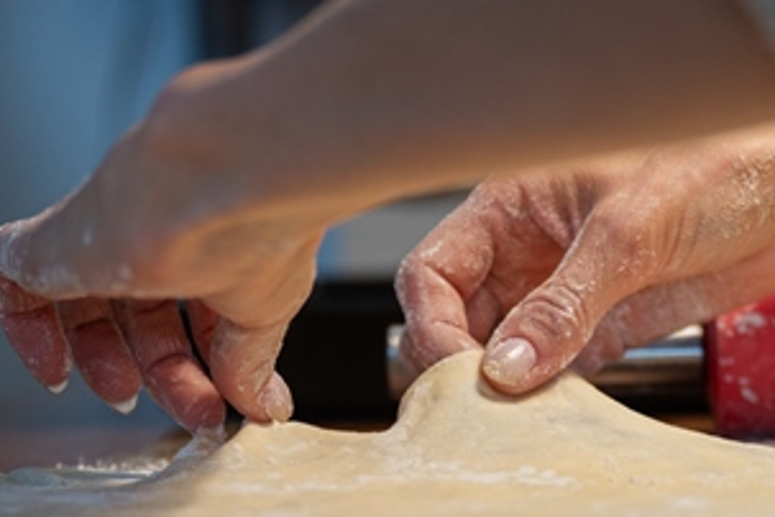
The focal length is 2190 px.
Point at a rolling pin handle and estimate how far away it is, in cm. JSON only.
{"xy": [615, 380], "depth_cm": 82.4}
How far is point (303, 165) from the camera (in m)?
0.47
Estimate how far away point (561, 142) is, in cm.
45.8
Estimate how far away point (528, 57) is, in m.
0.45
